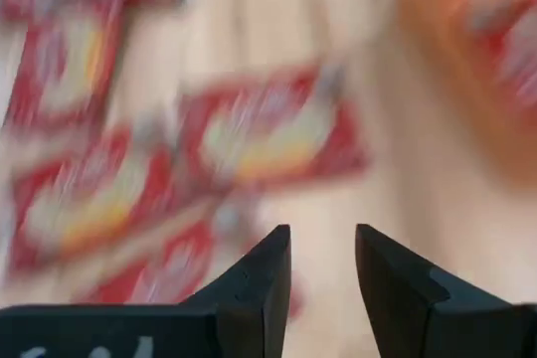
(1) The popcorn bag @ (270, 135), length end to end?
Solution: That's around 15.8 centimeters.
